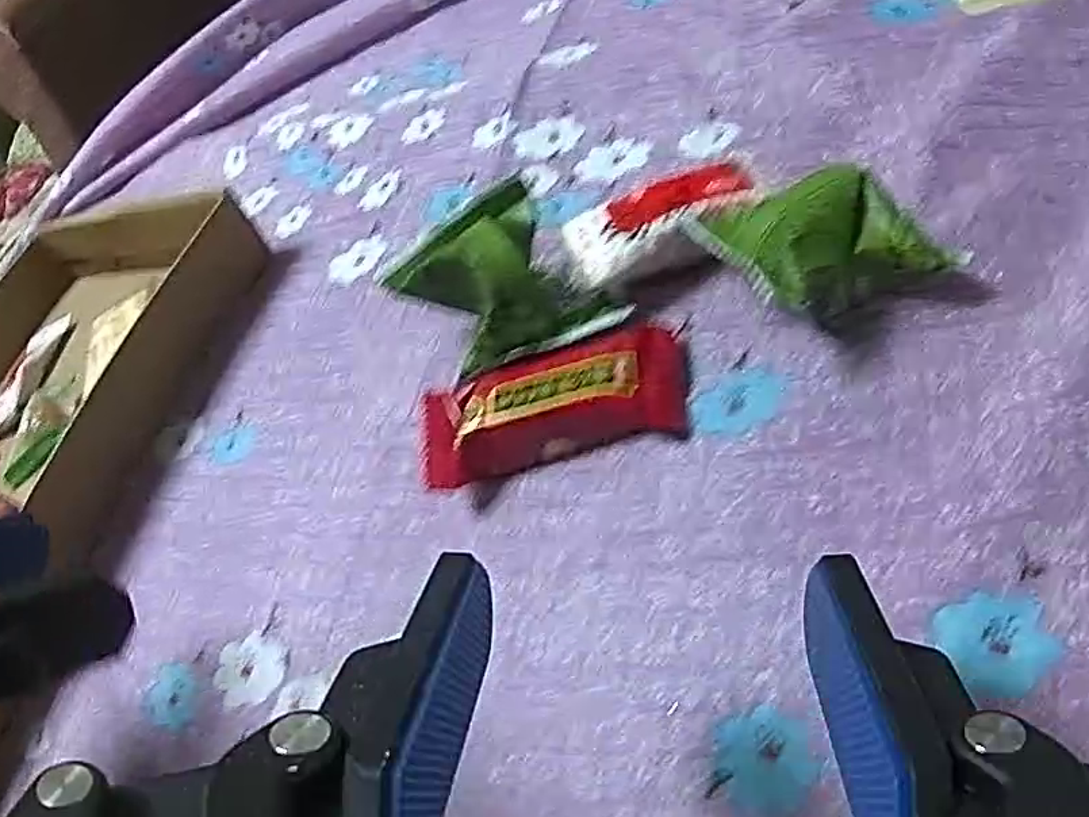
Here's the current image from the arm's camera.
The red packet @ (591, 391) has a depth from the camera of 197 mm.
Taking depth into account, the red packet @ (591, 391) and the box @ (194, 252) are 187 mm apart.
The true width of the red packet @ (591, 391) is 26 mm.
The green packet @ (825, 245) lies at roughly 187 mm from the camera.
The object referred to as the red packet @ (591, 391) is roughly 69 mm long.
